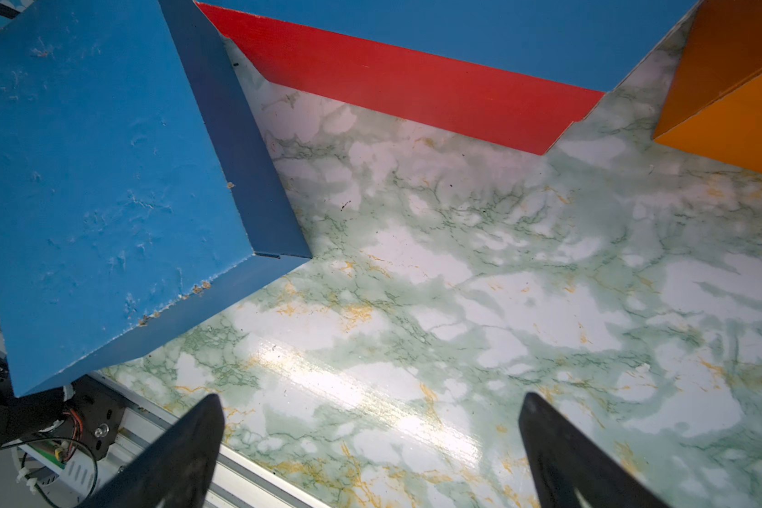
**Question:** Teleop check — nudging the hand 23 centimetres forward, would it still be short of the blue shoebox @ 140,224? Answer yes or no.
**Answer:** no

**Question:** how far ahead along the gripper direction is the orange shoebox @ 722,119
**Answer:** 18.3 centimetres

**Question:** how much left or right till im lined up with the blue shoebox @ 140,224
**Answer:** left by 16.3 centimetres

**Question:** hmm, the orange shoebox @ 722,119... left of my hand or right?
**Answer:** right

